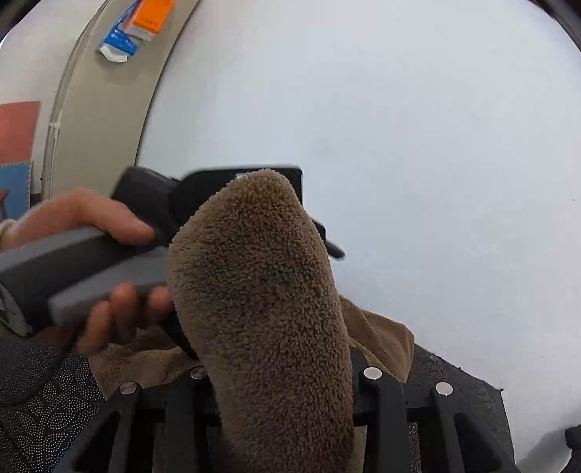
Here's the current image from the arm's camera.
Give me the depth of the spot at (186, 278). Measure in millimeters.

62 millimeters

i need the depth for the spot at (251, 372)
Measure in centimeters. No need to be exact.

6 centimeters

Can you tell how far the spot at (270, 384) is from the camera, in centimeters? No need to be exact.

6 centimeters

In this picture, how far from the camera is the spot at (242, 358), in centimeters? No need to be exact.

6 centimeters

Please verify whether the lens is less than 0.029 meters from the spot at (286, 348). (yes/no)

No

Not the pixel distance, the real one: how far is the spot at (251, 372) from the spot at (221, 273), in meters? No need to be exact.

0.03 meters

